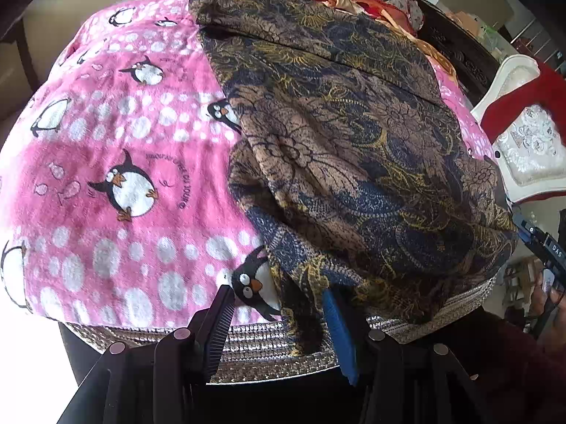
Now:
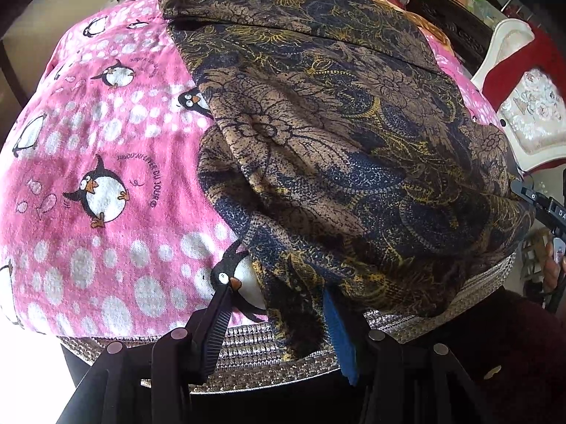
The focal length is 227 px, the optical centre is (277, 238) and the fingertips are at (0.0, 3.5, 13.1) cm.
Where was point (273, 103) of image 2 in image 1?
[297, 127]
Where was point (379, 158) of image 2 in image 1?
[382, 187]
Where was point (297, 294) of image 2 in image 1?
[306, 299]
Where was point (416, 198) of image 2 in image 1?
[411, 224]
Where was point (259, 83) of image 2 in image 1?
[284, 106]
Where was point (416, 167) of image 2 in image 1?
[412, 196]
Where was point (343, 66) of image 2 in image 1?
[357, 96]
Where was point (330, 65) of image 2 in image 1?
[345, 94]
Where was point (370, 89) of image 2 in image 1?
[378, 120]
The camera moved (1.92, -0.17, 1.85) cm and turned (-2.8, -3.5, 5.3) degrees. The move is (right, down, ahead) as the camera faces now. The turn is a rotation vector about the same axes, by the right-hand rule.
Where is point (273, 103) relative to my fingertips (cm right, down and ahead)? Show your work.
Same point in image 1: (297, 127)
Lens distortion: too large to triangulate
Estimated depth ≈ 13.8 cm
Right of the camera ≈ -0.3 cm
Down from the camera ≈ -9.4 cm
Offset = (right, down, depth) - fingertips = (-0.3, -9.4, 13.8) - (0.0, 3.5, 13.1) = (-0.3, -12.9, 0.7) cm
Between the fingers? no
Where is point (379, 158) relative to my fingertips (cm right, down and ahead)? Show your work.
Same point in image 1: (382, 187)
Lens distortion: large, but it mostly cancels out here
Without the rotation = (382, 187) rotated by (2.8, 3.5, -5.3) degrees = (395, 163)
Disparity in x = 395 - 379 = 16 px
Pixels from centre = 395 - 277 = 118 px
Depth = (focal length · move right - pixels from centre · move ahead) / disparity = (227 · 1.92 - 118 · 1.85) / 16 = (435.84 - 218.3) / 16 = 217.54 / 16 = 13.6 cm
Right of the camera ≈ 6.9 cm
Down from the camera ≈ -5.4 cm
Offset = (right, down, depth) - fingertips = (6.9, -5.4, 13.6) - (0.0, 3.5, 13.1) = (6.9, -8.9, 0.5) cm
Between the fingers? no
